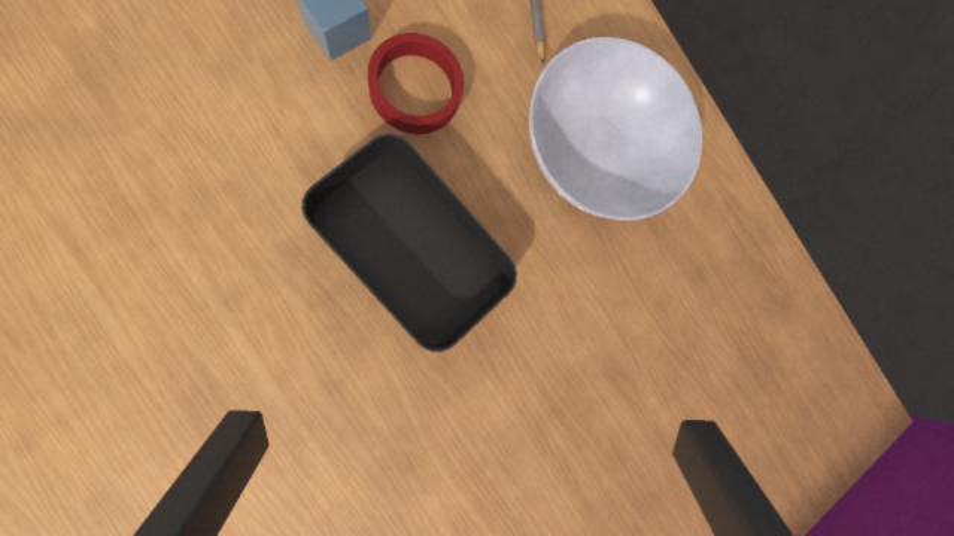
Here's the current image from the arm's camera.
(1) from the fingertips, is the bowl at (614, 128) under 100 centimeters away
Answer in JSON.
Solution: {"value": true}
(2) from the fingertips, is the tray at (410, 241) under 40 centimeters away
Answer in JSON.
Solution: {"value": true}
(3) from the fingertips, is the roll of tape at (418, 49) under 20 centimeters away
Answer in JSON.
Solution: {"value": false}
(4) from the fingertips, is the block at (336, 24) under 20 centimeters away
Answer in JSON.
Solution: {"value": false}
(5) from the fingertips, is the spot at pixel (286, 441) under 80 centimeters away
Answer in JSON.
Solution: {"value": true}
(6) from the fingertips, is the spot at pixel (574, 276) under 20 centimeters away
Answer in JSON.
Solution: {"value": false}
